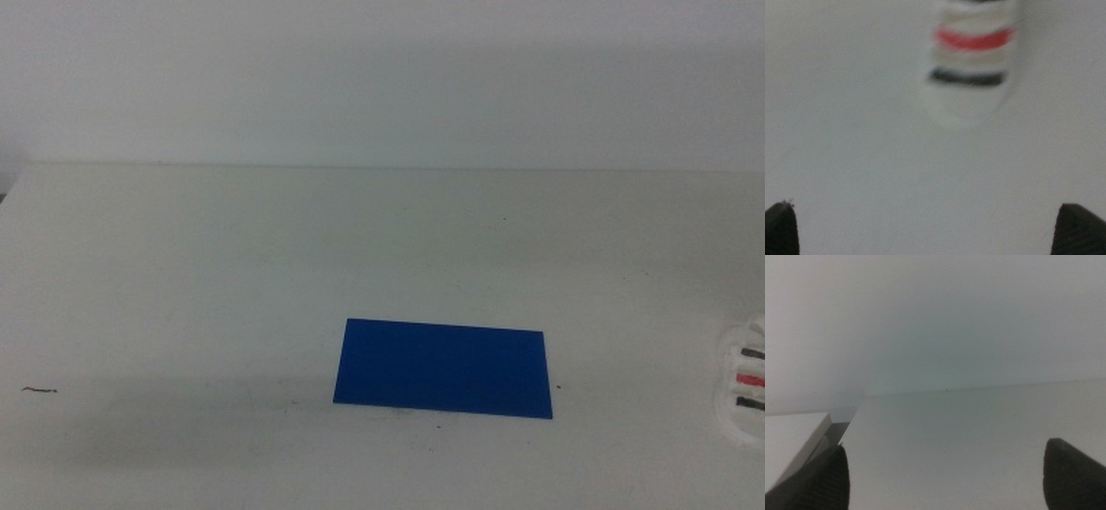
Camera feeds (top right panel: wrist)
**remaining end effector advance to the shoe seen at (x=972, y=47)? Roughly is fine.**
about 12 centimetres

**Compared with the jaws, is the shoe seen at (x=972, y=47) on the left or the right?**
right

